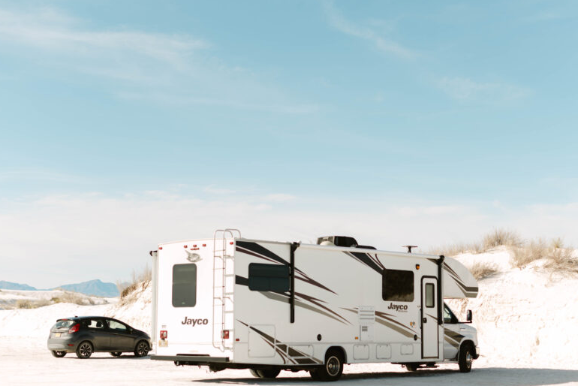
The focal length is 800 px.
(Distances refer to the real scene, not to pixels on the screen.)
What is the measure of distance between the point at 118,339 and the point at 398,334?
1143cm

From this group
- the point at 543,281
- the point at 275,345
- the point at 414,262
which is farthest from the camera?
the point at 543,281

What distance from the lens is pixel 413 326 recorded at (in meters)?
19.9

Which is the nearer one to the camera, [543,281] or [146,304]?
[543,281]

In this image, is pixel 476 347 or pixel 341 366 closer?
pixel 341 366

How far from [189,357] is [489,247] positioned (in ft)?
74.4

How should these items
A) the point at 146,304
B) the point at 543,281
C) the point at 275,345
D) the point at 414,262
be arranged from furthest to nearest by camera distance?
the point at 146,304, the point at 543,281, the point at 414,262, the point at 275,345

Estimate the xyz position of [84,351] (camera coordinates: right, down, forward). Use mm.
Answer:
(-6684, 5195, 26430)

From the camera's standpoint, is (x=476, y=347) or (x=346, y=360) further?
(x=476, y=347)

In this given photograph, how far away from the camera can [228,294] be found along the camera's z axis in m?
16.6

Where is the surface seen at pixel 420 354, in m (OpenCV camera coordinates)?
(3.31, 4.04, 20.08)

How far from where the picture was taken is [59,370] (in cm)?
2095

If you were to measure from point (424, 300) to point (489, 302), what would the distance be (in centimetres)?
1084

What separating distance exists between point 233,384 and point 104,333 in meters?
11.2

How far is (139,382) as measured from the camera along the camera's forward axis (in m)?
17.3

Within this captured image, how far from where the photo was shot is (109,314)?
4369 cm

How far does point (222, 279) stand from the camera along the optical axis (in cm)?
1678

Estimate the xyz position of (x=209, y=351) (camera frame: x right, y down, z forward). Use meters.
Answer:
(-1.64, 3.30, 16.73)

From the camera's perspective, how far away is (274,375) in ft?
60.7

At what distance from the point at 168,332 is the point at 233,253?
246 centimetres

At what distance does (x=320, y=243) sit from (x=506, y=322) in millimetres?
12554

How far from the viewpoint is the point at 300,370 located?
19.0 m

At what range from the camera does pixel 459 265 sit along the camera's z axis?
21.4m
